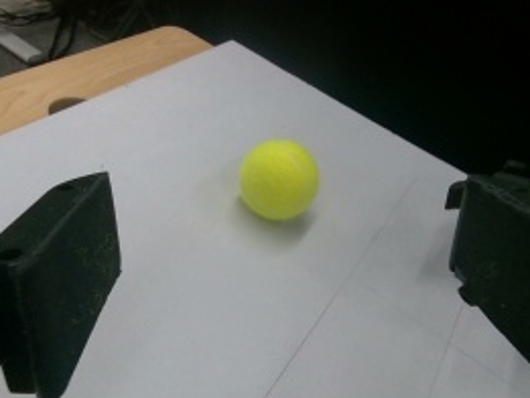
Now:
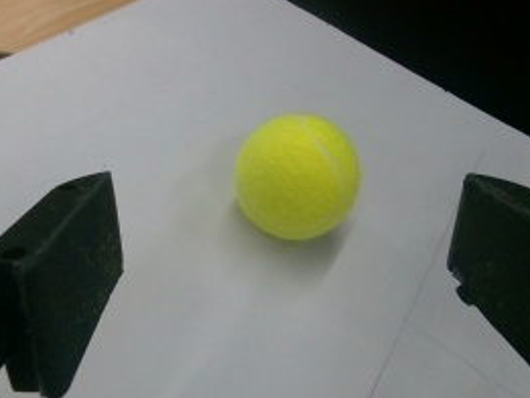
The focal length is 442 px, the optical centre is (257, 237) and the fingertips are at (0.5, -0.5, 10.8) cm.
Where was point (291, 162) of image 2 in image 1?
[274, 166]
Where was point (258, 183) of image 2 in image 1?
[254, 180]
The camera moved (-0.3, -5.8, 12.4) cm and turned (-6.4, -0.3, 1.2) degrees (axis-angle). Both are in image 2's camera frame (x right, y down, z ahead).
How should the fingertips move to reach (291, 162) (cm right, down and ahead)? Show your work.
Same point in image 1: (274, 166)
Lens distortion: small
Corrected for the turn = (274, 166) rotated by (6.4, 0.3, -1.2) degrees = (275, 114)
Disparity in y = 114 - 162 = -48 px
Pixels from centre = 114 - 237 = -123 px
Depth = (focal length * move down - pixels from centre * move ahead) / disparity = (442 * (-5.8) - (-123) * 12.4) / (-48) = (-2563.6 - (-1525.2)) / (-48) = -1038.4 / (-48) = 21.6 cm
Right of the camera = (x - centre x) * depth / focal length = (291 - 257) * 21.6 / 442 = 1.7 cm
Down from the camera = (y - centre y) * depth / focal length = (162 - 237) * 21.6 / 442 = -3.7 cm
From the fingertips = (right, down, depth) - fingertips = (1.7, -3.7, 21.6) - (0.5, -0.5, 10.8) = (1.2, -3.2, 10.8) cm
Between the fingers? no
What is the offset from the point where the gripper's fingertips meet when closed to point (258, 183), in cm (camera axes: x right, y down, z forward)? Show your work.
Same point in image 1: (254, 180)
Lens distortion: small
Corrected for the turn = (254, 180) rotated by (6.4, 0.3, -1.2) degrees = (255, 129)
Disparity in y = 129 - 183 = -54 px
Pixels from centre = 129 - 237 = -108 px
Depth = (focal length * move down - pixels from centre * move ahead) / disparity = (442 * (-5.8) - (-108) * 12.4) / (-54) = (-2563.6 - (-1339.2)) / (-54) = -1224.4 / (-54) = 22.7 cm
Right of the camera = (x - centre x) * depth / focal length = (258 - 257) * 22.7 / 442 = 0.1 cm
Down from the camera = (y - centre y) * depth / focal length = (183 - 237) * 22.7 / 442 = -2.8 cm
From the fingertips = (right, down, depth) - fingertips = (0.1, -2.8, 22.7) - (0.5, -0.5, 10.8) = (-0.4, -2.3, 11.9) cm
Between the fingers? no
